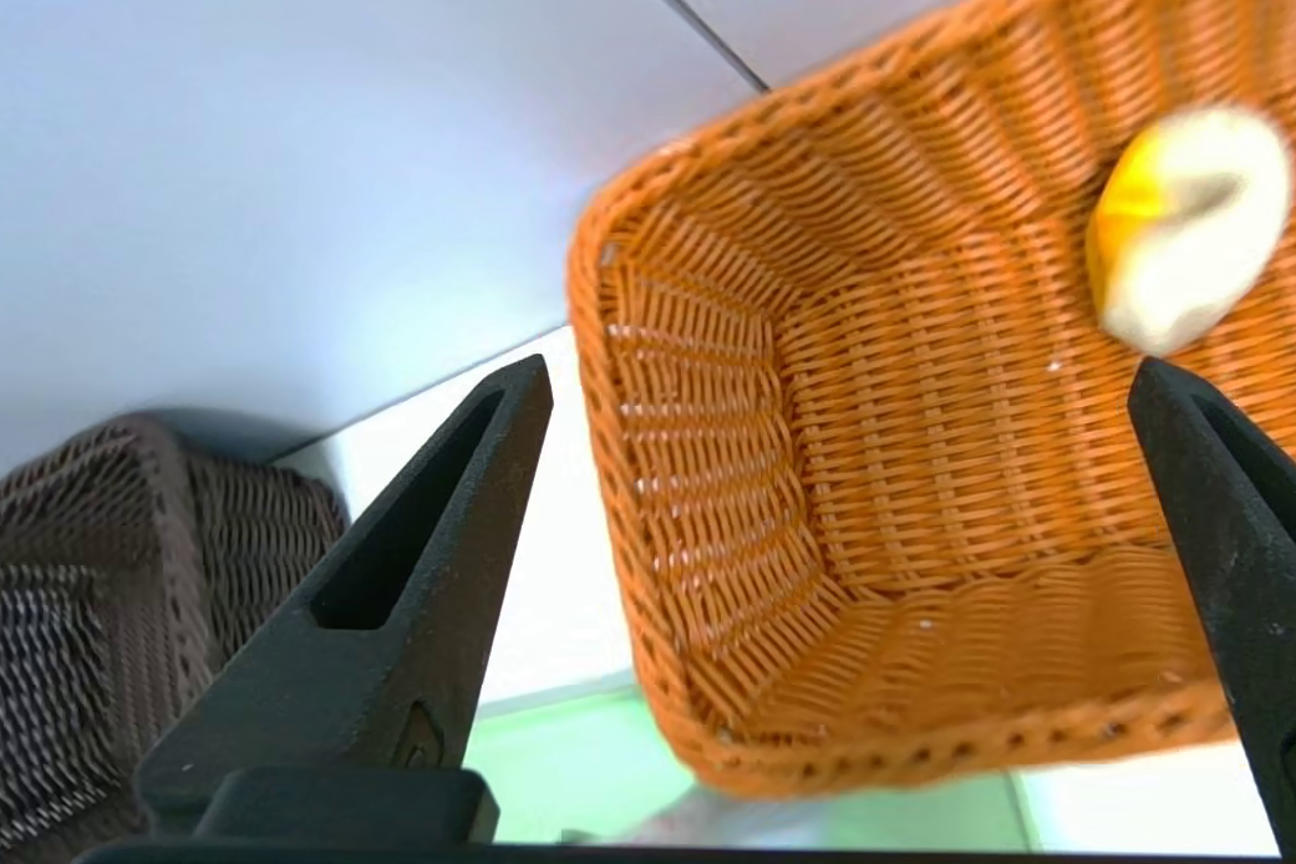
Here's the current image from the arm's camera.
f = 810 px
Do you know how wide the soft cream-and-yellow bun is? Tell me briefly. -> roughly 52 millimetres
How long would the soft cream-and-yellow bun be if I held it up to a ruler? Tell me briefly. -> Around 74 millimetres, longest side.
